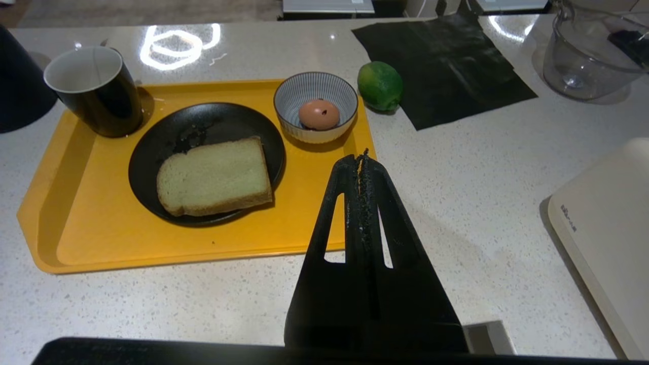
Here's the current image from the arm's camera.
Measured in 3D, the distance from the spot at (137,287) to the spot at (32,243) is 128 mm.
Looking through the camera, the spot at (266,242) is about 394 mm away.
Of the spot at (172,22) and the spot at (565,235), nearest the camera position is the spot at (565,235).
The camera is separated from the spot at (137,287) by 360 mm.
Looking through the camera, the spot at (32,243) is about 361 mm away.
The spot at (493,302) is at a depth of 369 mm.
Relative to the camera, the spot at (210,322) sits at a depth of 344 mm.
